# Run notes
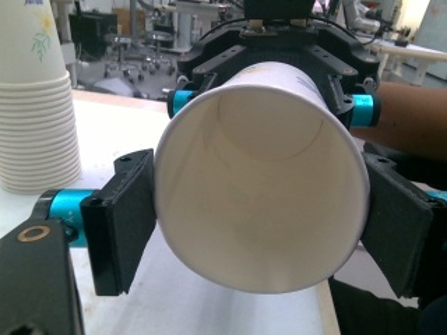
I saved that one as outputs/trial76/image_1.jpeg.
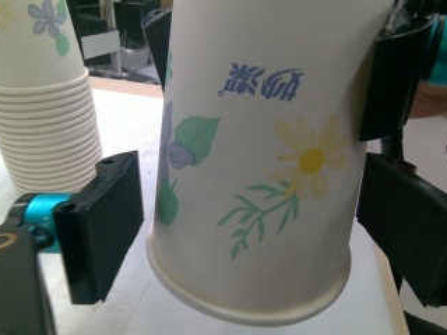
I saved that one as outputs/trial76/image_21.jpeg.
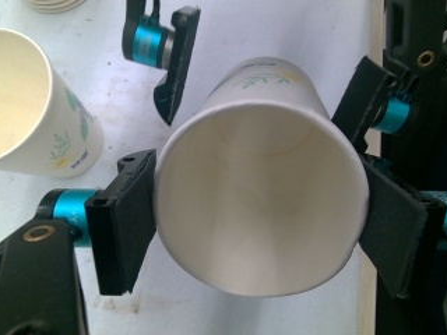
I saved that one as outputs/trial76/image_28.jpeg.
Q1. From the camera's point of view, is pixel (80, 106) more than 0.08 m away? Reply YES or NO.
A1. YES

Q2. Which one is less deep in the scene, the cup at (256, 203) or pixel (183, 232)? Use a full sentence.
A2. Of the cup at (256, 203) and pixel (183, 232), the shallower in depth is pixel (183, 232).

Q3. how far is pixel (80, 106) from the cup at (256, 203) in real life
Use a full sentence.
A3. The straight-line distance between the cup at (256, 203) and pixel (80, 106) is 0.128 m.

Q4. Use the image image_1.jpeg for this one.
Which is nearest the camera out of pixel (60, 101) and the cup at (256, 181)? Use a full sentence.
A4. The nearer to the camera, of pixel (60, 101) and the cup at (256, 181), is the cup at (256, 181).

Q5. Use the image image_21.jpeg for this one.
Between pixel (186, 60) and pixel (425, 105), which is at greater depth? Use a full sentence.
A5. Measured from the camera, the farther of pixel (186, 60) and pixel (425, 105) is pixel (425, 105).

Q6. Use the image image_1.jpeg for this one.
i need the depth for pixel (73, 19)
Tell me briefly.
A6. In camera coordinates, pixel (73, 19) has a depth of 2.841 m.

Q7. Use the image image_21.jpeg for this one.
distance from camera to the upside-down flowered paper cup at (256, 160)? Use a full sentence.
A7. The estimated depth of the upside-down flowered paper cup at (256, 160) from the camera is 0.066 m.

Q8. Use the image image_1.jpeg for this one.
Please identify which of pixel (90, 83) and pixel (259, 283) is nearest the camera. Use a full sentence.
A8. Measured from the camera, the closer of pixel (90, 83) and pixel (259, 283) is pixel (259, 283).

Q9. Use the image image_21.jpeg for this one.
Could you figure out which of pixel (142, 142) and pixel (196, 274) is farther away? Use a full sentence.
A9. Of pixel (142, 142) and pixel (196, 274), the more remote from the camera is pixel (142, 142).

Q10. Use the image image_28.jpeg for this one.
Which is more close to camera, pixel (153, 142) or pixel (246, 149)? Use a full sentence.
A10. Checking pixel (153, 142) against pixel (246, 149), the one with less depth is pixel (246, 149).

